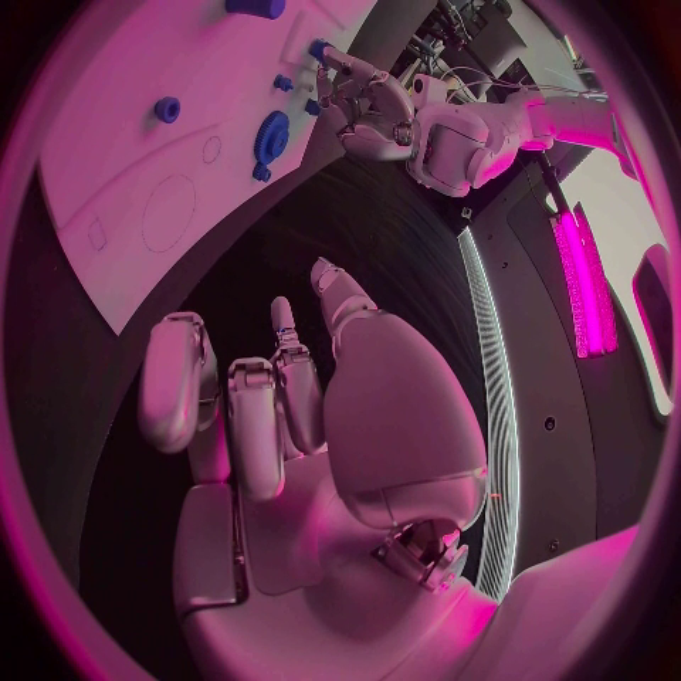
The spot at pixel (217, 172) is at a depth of 15 centimetres.
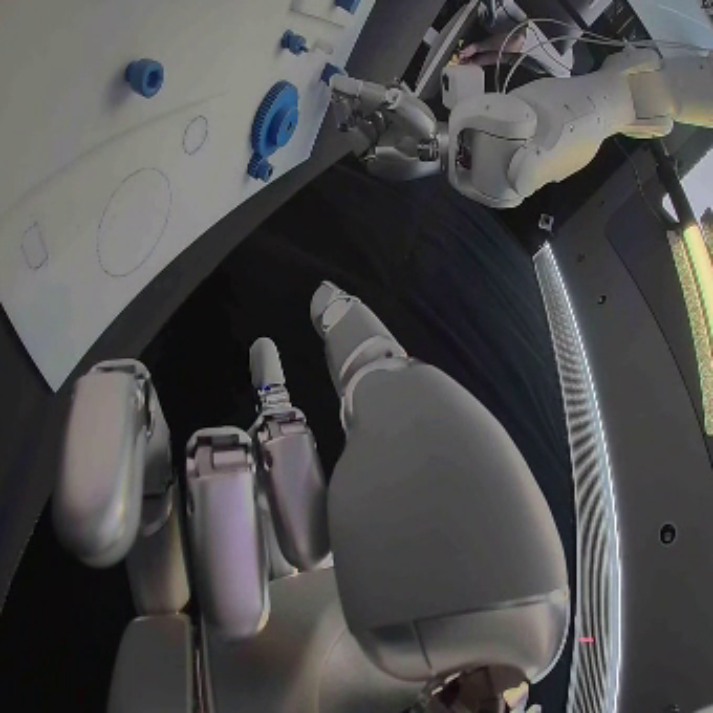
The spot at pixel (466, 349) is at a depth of 112 centimetres.
